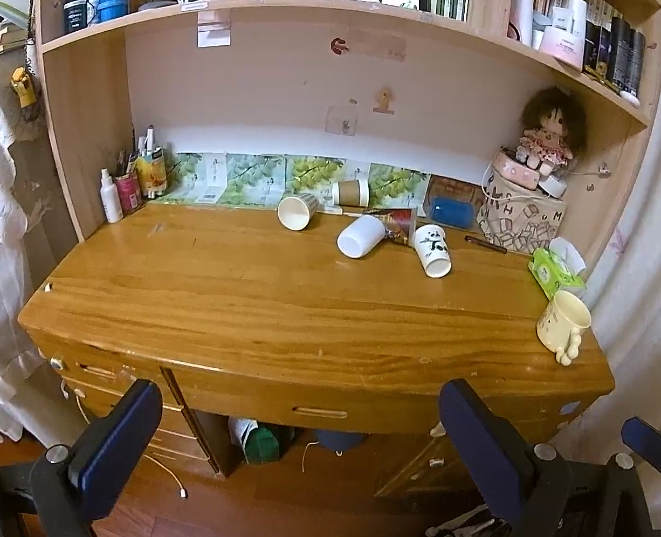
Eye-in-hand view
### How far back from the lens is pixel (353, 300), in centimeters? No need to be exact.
54cm

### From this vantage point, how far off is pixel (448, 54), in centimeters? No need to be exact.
59cm

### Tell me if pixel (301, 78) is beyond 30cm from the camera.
yes

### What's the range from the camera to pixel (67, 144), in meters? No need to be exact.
0.47m

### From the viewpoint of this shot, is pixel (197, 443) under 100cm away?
yes

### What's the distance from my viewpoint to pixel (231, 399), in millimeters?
475mm

